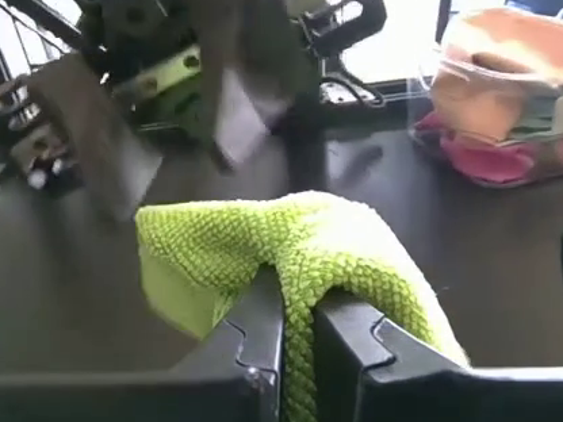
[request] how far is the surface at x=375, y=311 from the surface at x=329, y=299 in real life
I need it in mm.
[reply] 9 mm
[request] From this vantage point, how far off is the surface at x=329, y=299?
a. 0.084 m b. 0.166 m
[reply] a.
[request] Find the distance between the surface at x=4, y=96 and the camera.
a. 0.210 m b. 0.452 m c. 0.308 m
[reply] a.
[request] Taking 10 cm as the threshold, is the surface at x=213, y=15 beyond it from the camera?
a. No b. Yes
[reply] b.
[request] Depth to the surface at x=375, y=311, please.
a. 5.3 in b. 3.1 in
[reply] b.
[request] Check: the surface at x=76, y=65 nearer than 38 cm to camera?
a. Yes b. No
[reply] a.
